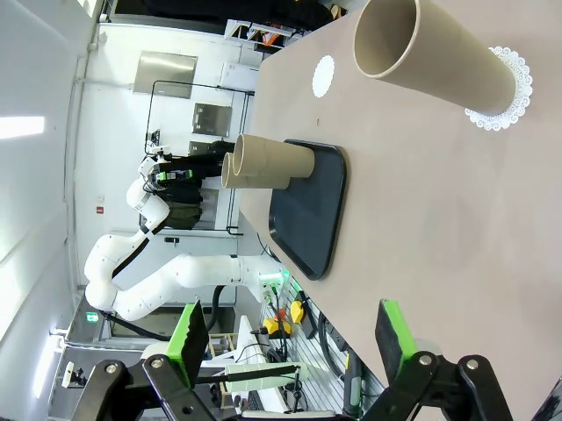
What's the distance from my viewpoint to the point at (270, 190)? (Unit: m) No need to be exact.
0.9 meters
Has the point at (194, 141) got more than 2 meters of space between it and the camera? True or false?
true
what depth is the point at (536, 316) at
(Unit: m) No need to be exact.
0.2 meters
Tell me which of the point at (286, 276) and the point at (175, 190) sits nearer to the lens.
the point at (286, 276)
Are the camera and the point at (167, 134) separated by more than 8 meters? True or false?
false
